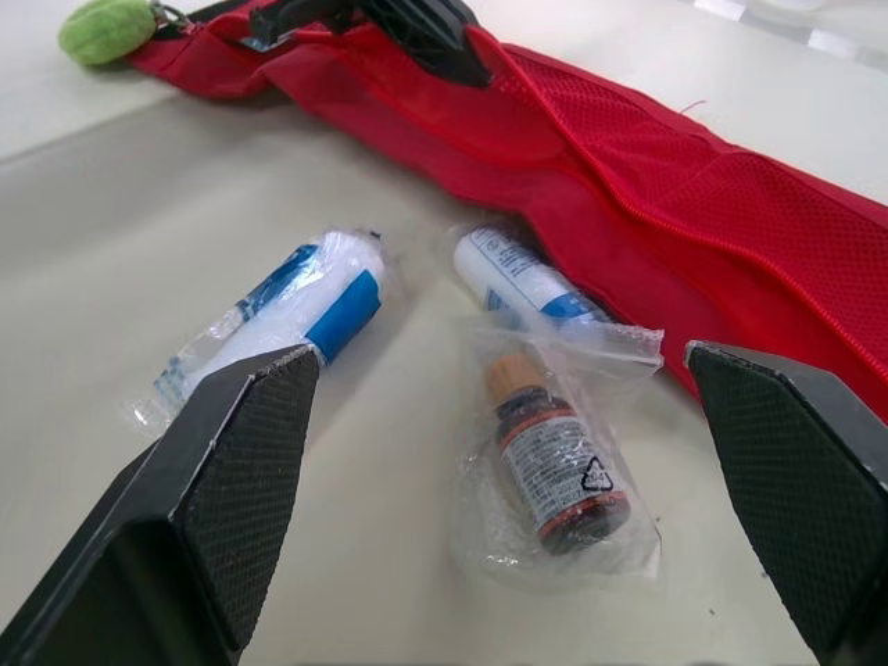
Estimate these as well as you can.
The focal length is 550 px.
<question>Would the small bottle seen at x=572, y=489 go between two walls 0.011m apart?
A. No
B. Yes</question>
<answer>A</answer>
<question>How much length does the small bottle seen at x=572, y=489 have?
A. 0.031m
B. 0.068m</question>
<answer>B</answer>
